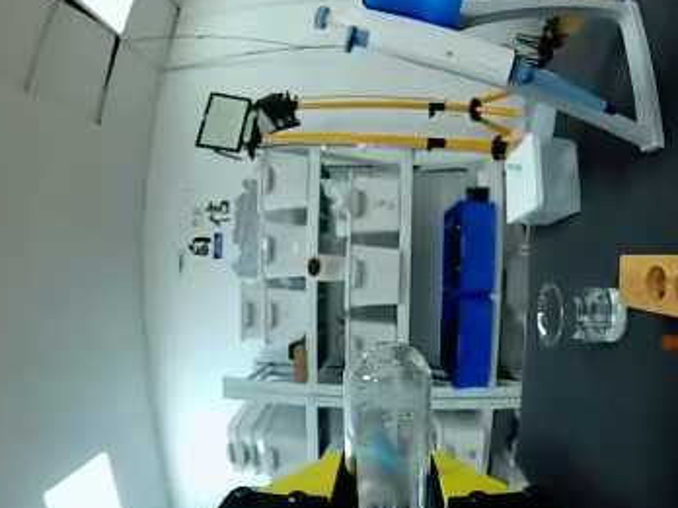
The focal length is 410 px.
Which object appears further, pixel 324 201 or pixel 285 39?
pixel 285 39

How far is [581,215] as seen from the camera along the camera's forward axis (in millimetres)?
458

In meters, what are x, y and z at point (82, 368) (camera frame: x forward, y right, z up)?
(1.906, -1.450, -0.576)

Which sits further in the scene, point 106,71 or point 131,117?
point 131,117

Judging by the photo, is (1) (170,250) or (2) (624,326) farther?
(1) (170,250)

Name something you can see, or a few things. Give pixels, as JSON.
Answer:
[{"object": "glass beaker", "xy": [577, 314]}, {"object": "tube", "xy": [386, 497]}]

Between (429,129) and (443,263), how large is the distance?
2.621 feet

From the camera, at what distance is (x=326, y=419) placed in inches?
86.72

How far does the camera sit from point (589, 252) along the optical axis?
43.6 cm

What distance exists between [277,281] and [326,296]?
371 mm

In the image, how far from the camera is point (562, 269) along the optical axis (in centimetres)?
52.1

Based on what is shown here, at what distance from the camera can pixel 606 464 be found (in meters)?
0.331

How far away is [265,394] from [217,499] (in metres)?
1.340

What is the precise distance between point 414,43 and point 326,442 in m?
2.352

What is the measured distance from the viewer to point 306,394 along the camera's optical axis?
1845 mm

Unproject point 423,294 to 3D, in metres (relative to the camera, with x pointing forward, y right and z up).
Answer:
(2.345, 0.490, -0.234)

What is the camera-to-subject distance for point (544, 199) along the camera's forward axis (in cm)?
46.5

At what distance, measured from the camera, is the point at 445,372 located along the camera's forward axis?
6.940 ft
